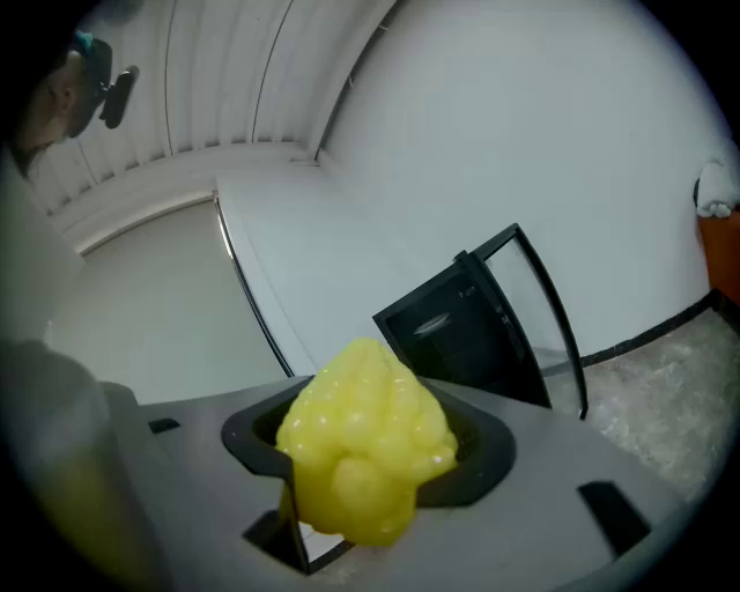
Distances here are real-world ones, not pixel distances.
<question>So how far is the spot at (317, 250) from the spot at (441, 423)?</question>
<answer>Estimated: 1183 millimetres.</answer>
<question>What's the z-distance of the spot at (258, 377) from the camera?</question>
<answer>Maybe 849 millimetres.</answer>
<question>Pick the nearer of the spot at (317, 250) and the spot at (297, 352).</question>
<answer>The spot at (297, 352), I think.</answer>
